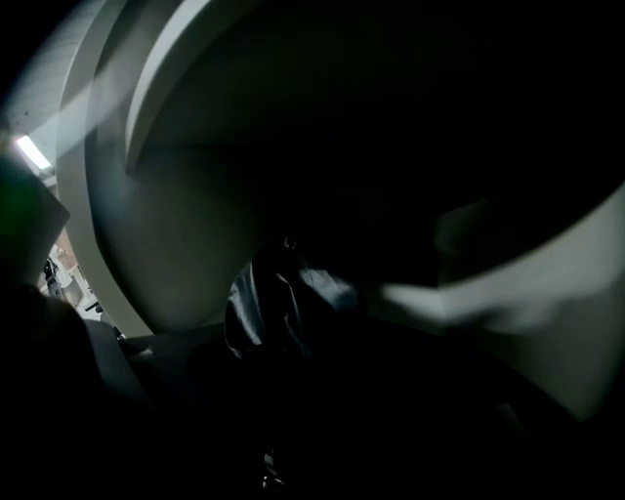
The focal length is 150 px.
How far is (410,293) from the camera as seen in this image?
7.49 inches

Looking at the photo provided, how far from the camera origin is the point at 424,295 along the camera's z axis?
0.181 metres
